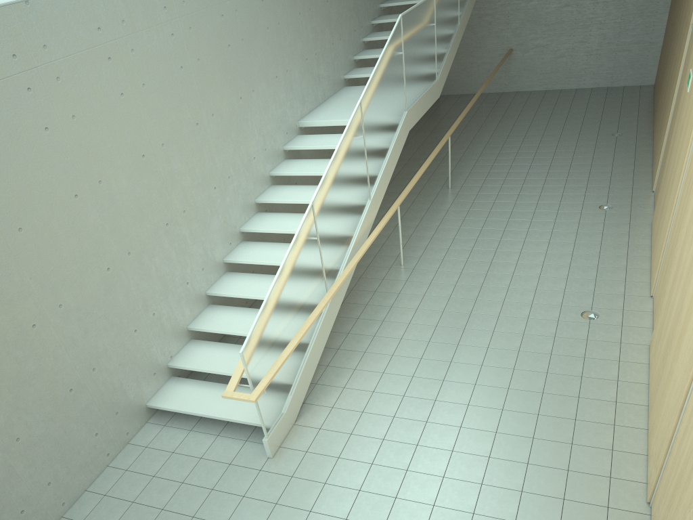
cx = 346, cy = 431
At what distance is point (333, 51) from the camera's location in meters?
8.53

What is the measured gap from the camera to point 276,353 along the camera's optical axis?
16.8ft

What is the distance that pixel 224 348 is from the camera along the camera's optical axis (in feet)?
20.4

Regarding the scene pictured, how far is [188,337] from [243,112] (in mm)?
2743

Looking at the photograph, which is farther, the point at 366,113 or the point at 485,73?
the point at 485,73

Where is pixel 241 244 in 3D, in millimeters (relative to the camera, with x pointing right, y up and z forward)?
(-1286, 2298, 7027)

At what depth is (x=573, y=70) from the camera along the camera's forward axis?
12666mm

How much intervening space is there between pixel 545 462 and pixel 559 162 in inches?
283

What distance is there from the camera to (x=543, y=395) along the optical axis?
5487 mm

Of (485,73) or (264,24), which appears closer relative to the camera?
(264,24)

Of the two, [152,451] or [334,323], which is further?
[334,323]

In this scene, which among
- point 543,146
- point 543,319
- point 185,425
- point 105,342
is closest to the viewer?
point 105,342

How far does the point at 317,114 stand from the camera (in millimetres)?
8023

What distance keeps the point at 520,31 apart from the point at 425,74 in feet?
21.9

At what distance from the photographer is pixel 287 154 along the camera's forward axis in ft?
25.5

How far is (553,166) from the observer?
9655 mm

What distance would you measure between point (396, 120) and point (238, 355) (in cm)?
362

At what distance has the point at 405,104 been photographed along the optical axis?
7.28m

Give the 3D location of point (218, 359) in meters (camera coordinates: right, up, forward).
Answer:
(-1.36, 0.77, 6.08)

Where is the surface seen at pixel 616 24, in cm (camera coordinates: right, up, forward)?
(558, 843, 1187)

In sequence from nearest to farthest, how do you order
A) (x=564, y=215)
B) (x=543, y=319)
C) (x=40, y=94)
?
(x=40, y=94), (x=543, y=319), (x=564, y=215)

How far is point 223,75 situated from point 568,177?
227 inches

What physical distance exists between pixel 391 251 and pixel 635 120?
21.0 ft
